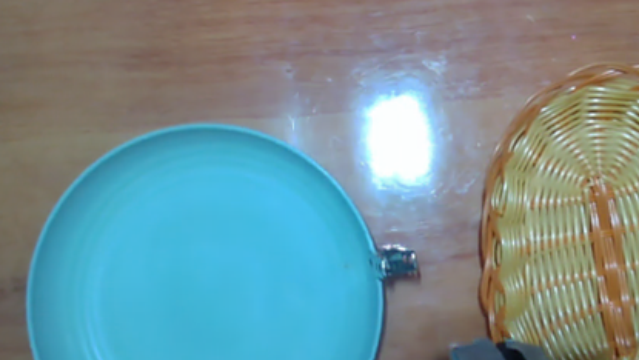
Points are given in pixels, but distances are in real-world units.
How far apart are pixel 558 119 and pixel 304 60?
0.499 feet

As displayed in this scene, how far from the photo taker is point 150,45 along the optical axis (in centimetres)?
43.5

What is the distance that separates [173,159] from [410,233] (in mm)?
144

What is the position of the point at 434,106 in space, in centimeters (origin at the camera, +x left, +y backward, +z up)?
(-6.8, -40.9, 4.3)

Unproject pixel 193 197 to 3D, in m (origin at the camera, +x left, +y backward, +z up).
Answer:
(0.074, -0.418, -0.011)

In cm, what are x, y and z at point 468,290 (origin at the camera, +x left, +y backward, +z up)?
(-8.7, -39.8, -6.4)

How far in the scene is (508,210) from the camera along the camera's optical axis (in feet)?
1.224

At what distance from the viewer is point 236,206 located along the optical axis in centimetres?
41.5

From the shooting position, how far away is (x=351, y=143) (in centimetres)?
41.4

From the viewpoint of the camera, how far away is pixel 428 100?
0.410m

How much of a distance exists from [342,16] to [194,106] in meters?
0.104

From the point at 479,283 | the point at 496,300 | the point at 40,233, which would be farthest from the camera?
the point at 40,233

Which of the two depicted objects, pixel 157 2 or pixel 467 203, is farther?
pixel 157 2

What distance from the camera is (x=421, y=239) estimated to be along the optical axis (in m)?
0.404

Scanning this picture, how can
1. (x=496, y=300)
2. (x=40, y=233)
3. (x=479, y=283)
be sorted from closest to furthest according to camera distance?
1. (x=496, y=300)
2. (x=479, y=283)
3. (x=40, y=233)

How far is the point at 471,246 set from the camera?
1.310 feet

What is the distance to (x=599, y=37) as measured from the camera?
0.399 metres

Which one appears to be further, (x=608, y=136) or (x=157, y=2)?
(x=157, y=2)

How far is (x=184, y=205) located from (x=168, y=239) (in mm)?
22

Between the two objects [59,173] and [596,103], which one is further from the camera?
[59,173]

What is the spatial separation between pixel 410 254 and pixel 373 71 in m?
0.111

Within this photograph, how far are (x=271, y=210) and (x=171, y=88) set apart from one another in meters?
0.097

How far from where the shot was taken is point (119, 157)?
0.405 metres
